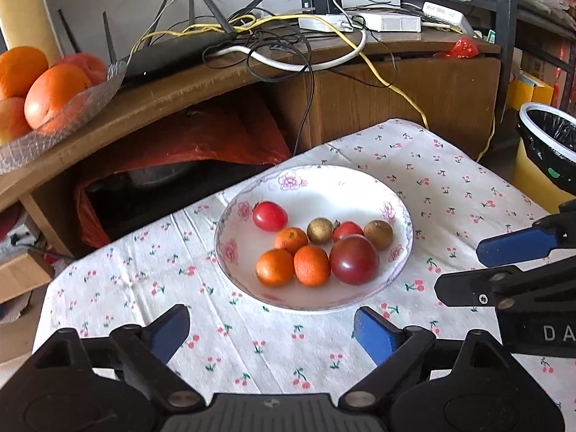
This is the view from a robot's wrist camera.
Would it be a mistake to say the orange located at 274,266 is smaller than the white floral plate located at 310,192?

no

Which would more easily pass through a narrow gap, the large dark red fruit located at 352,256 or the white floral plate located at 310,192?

the large dark red fruit

